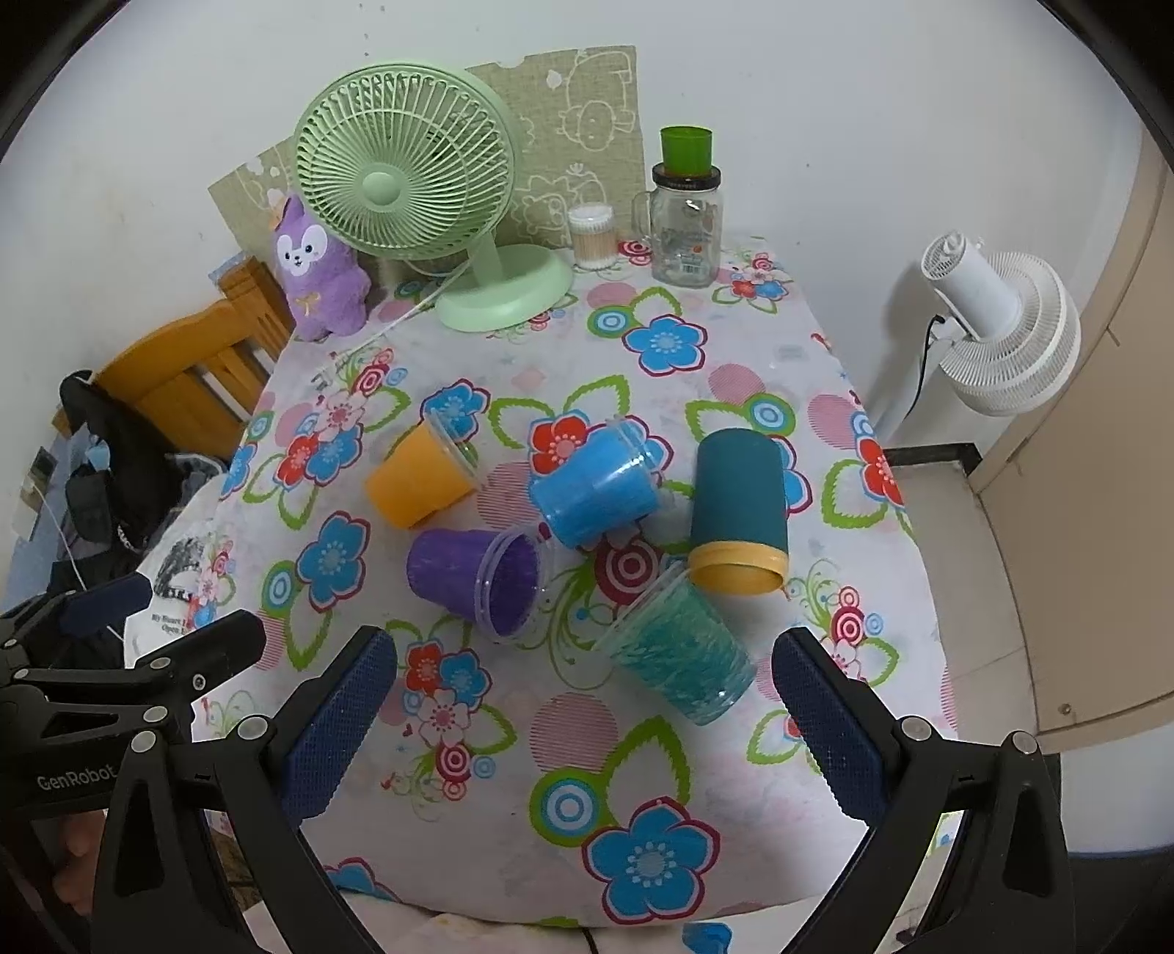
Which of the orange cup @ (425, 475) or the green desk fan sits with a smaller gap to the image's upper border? The green desk fan.
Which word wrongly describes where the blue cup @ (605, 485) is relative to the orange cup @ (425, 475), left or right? Left.
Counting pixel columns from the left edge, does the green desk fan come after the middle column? No.
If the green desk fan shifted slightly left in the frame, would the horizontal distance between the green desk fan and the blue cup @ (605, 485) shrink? No.
